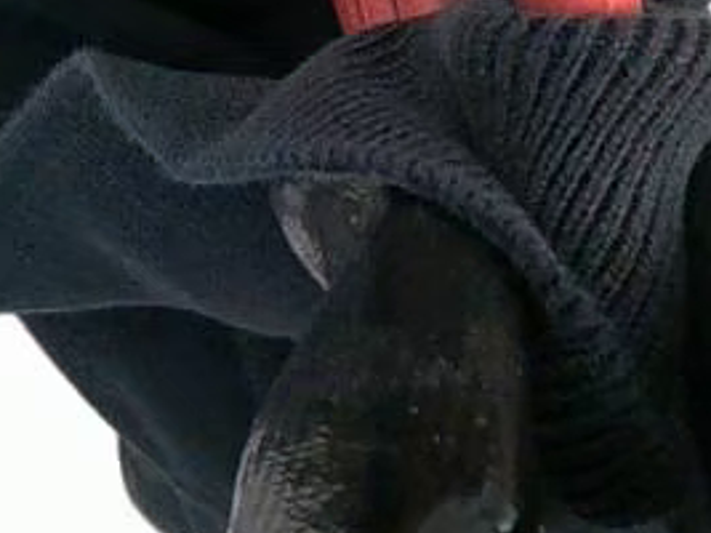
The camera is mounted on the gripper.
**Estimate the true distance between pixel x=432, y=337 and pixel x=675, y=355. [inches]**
Around 0.7 in.

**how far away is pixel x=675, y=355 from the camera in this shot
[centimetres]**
Close to 6.9 cm.

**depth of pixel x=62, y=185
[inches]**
Looks like 5.0 in.

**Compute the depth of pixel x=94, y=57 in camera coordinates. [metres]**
Estimated at 0.113 m.

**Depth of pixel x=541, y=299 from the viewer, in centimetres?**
Approximately 6.6 cm.

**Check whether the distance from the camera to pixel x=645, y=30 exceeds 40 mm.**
Yes

